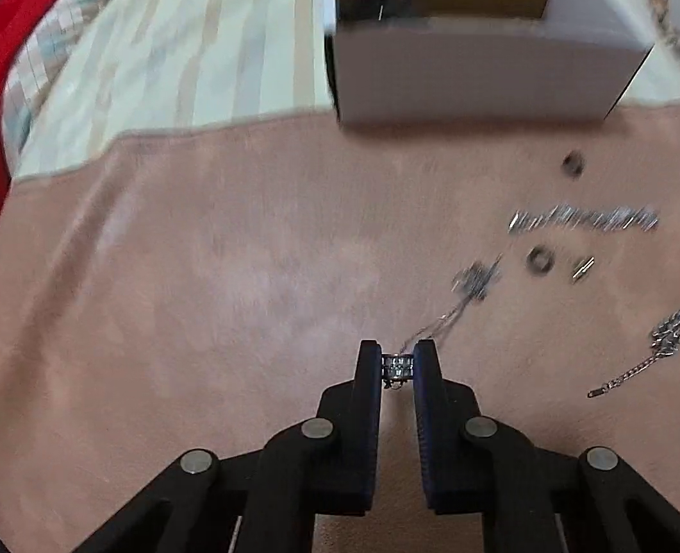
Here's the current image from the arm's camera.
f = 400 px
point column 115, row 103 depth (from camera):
23.8 centimetres
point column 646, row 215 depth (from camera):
18.0 centimetres
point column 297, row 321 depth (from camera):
18.1 centimetres
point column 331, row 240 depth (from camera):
19.2 centimetres
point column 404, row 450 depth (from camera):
15.9 centimetres
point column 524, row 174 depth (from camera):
19.5 centimetres
